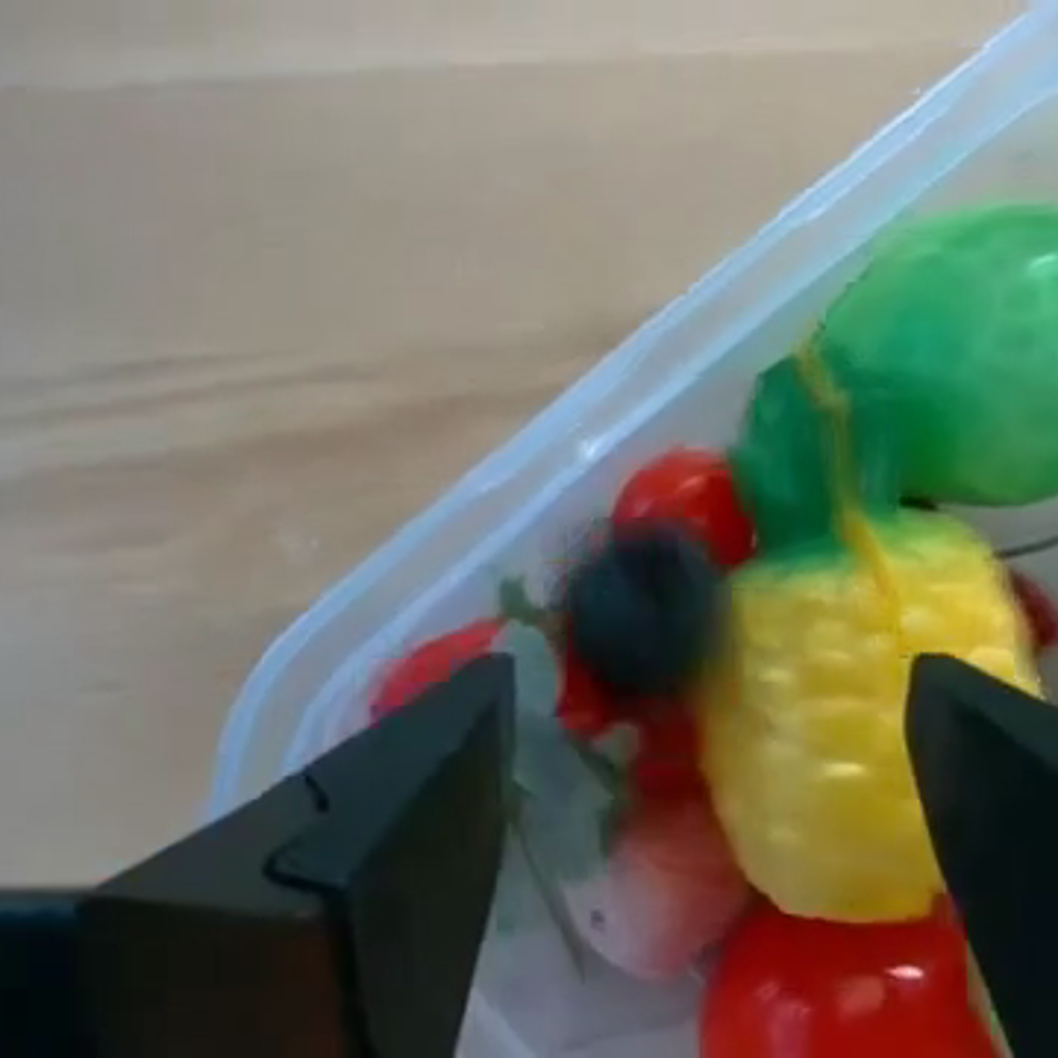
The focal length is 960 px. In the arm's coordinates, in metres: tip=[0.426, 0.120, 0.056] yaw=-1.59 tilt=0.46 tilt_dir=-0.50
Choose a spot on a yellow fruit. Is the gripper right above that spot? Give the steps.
Yellow fruit: at (853, 706)
Where the gripper would land: (699, 690)
Offset right in the picture ~ 0.017 m
Offset up in the picture ~ -0.002 m
Picture right, in the arm's axes = (cos(yaw), sin(yaw)) = (cos(-1.59), sin(-1.59)) = (-0.019, -1.000)
Picture up, in the arm's axes = (-sin(yaw), cos(yaw)) = (1.000, -0.019)
Move = offset right * picture right + offset up * picture up = 0.017 * (-0.019, -1.000) + (-0.002) * (1.000, -0.019) = (-0.002, -0.017) m
Goal = tip + move = (0.426, 0.120) + (-0.002, -0.017) = (0.424, 0.103) m
Distance to move = sqrt((-0.002)**2 + (-0.017)**2) = 0.017 m
Lined up (within 0.02 m)? 0.017 < 0.02, so yes
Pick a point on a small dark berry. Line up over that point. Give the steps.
Small dark berry: at (639, 601)
Where the gripper would land: (699, 690)
Offset right in the picture ~ -0.008 m
Offset up in the picture ~ 0.012 m
Picture right, in the arm's axes = (cos(yaw), sin(yaw)) = (cos(-1.59), sin(-1.59)) = (-0.019, -1.000)
Picture up, in the arm's axes = (-sin(yaw), cos(yaw)) = (1.000, -0.019)
Move = offset right * picture right + offset up * picture up = -0.008 * (-0.019, -1.000) + 0.012 * (1.000, -0.019) = (0.012, 0.008) m
Goal = tip + move = (0.426, 0.120) + (0.012, 0.008) = (0.438, 0.128) m
Distance to move = sqrt(0.012**2 + 0.008**2) = 0.014 m
Lined up before moving (within 0.02 m)? 0.014 < 0.02, so yes
